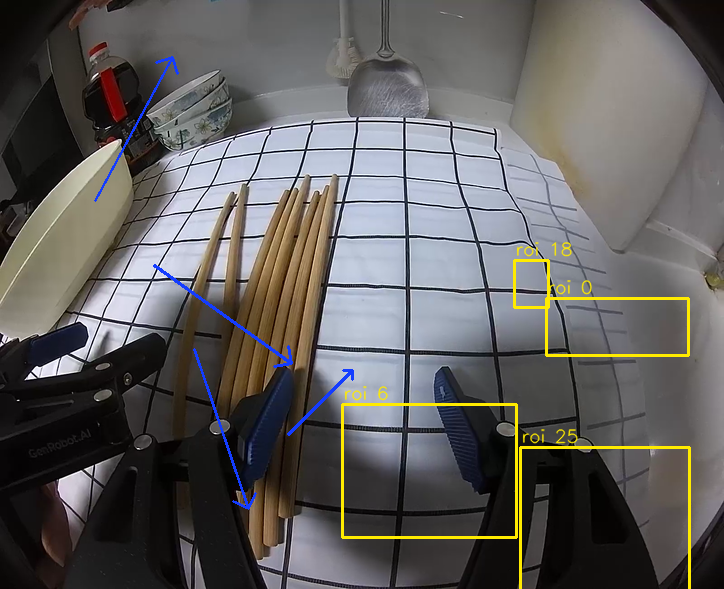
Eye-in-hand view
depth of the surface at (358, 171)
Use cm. 22.3
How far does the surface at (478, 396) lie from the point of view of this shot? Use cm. 12.2
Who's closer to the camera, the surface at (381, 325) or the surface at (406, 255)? surface at (381, 325)
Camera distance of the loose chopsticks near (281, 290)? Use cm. 15.5
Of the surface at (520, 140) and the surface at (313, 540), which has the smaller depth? surface at (313, 540)
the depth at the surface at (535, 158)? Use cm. 22.4
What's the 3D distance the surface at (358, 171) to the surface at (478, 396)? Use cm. 19.9
